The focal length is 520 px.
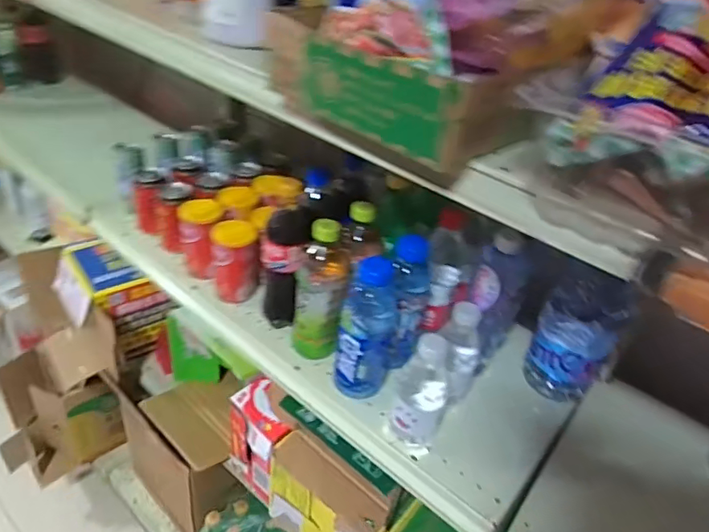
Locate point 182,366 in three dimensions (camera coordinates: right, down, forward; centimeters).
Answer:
(-36.0, 21.0, 108.8)

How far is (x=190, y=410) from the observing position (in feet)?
3.549

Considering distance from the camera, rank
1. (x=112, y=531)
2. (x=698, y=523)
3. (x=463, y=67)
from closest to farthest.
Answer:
(x=463, y=67) → (x=698, y=523) → (x=112, y=531)

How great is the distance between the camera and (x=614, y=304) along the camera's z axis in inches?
27.15

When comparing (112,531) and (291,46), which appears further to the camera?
(112,531)

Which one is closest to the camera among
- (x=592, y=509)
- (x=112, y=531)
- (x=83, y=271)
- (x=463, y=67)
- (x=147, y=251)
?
(x=463, y=67)

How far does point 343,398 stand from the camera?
0.709 meters

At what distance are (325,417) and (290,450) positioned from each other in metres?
0.122

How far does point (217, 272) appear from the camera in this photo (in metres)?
0.817

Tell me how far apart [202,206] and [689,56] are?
691mm

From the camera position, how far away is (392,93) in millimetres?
376

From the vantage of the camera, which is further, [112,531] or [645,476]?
[112,531]

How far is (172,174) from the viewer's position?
0.970 meters

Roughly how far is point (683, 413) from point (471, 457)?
329mm

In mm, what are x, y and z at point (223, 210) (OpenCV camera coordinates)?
(-213, -90, 847)

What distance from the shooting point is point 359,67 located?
38.7 centimetres

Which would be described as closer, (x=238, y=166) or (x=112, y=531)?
(x=238, y=166)

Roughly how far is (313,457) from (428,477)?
227 mm

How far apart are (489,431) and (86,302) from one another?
32.15 inches

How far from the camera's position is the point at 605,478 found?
2.158 feet

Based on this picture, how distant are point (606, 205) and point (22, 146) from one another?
1597 millimetres

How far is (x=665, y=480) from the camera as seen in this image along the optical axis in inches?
24.81

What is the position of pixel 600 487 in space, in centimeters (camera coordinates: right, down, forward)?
(31.1, 28.0, 65.7)
